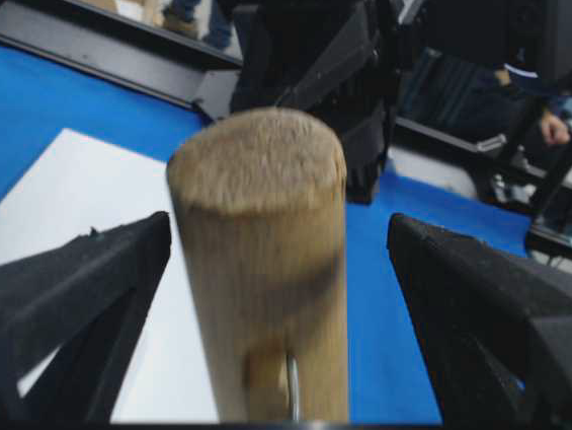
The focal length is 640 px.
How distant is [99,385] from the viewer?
0.127 metres

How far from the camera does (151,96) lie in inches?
27.80

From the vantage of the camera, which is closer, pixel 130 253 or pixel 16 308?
pixel 16 308

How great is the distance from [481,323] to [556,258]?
0.708 m

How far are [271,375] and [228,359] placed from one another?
1.1 centimetres

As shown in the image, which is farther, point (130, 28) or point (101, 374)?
point (130, 28)

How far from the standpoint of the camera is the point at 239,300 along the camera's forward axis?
0.454 feet

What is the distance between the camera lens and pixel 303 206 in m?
0.128

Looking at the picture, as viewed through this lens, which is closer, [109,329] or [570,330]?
[570,330]

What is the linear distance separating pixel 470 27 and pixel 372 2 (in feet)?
0.234

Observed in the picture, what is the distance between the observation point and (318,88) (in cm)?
24.4

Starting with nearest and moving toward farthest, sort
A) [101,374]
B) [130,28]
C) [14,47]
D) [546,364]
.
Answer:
[546,364] → [101,374] → [14,47] → [130,28]

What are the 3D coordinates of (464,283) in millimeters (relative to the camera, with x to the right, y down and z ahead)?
(31, 12, 113)

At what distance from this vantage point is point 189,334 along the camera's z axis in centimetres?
44.9

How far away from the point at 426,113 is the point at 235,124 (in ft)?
6.283

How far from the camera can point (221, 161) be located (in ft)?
0.460

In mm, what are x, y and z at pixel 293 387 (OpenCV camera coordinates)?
(2, 39, 146)

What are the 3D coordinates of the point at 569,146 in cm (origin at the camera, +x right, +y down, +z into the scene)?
(33.9, -8.2, 77.3)

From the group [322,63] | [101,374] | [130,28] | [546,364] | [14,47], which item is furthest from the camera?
[130,28]

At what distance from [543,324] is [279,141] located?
0.240 ft

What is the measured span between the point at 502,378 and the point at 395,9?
0.680 feet

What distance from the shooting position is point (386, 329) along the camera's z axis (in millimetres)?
530

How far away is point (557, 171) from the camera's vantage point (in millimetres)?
789
